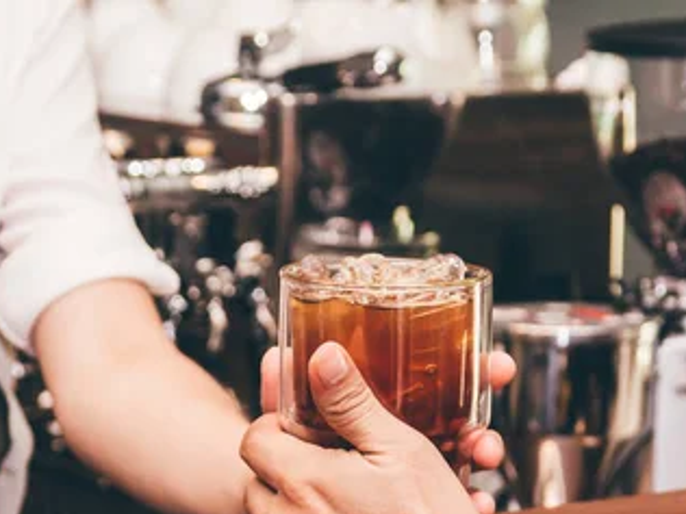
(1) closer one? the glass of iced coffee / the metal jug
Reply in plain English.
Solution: The nearer one is the glass of iced coffee.
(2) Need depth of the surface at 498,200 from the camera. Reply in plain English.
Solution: Around 2.11 m.
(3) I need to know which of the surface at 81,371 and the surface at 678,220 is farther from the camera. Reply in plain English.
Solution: The surface at 678,220, I'd say.
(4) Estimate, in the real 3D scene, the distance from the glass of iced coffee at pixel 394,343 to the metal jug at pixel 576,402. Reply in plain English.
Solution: 0.62 m
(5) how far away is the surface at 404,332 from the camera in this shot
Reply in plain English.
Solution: I'd say 1.12 m.
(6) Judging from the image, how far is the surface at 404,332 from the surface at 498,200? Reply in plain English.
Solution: Around 1.02 m.
